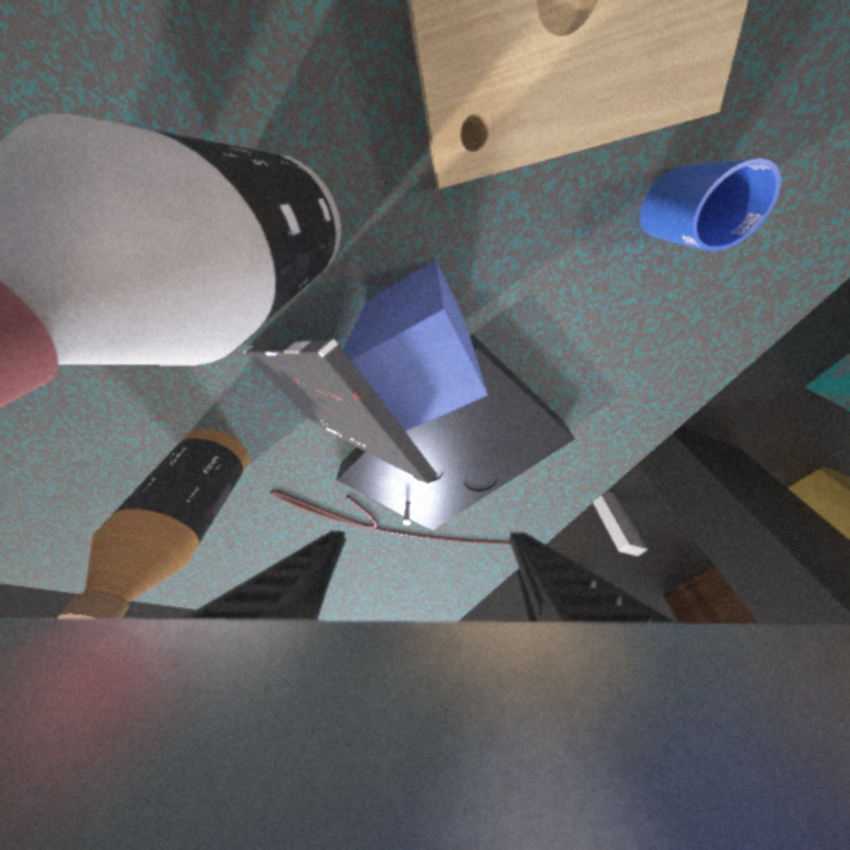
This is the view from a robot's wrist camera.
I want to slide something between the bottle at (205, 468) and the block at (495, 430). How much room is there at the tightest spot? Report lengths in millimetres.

96

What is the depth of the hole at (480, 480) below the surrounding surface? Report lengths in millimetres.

3

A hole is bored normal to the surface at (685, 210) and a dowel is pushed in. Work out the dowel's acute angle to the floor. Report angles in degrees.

0

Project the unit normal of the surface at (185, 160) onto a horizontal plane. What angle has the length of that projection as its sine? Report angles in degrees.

90

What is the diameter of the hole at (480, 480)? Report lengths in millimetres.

34

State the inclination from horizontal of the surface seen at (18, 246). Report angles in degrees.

63

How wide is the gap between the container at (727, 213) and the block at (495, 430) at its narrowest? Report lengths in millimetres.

123

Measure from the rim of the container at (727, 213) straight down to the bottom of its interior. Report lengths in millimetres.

48

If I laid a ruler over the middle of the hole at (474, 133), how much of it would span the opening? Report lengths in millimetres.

13

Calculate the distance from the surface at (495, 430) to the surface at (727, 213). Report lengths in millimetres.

194

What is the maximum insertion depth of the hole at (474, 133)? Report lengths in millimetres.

24

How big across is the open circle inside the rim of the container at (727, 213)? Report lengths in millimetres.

34

